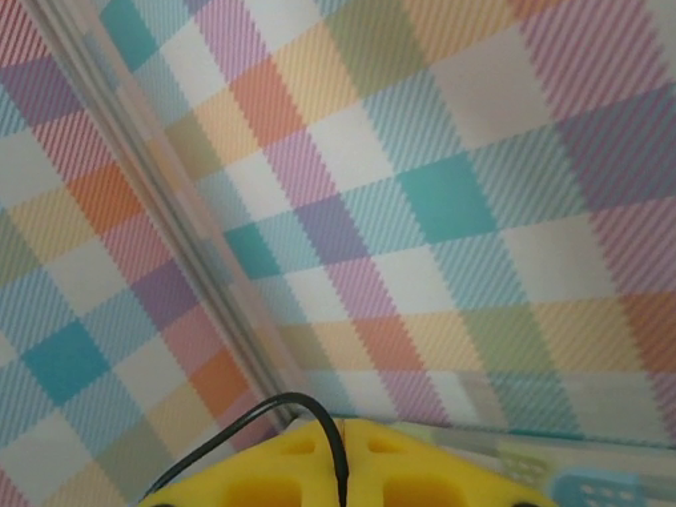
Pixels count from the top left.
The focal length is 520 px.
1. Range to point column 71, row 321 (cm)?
72.3 cm
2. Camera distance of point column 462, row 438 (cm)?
53.5 cm
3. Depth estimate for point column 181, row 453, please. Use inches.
31.8 in
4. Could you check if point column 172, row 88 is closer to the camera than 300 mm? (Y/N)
N
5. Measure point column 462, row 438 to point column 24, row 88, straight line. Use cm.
73.5 cm
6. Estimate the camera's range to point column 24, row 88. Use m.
0.728 m
